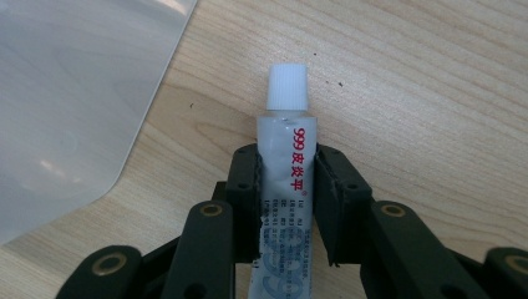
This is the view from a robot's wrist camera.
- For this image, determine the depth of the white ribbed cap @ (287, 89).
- about 8.3 cm
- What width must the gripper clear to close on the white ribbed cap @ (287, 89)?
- about 1.2 cm
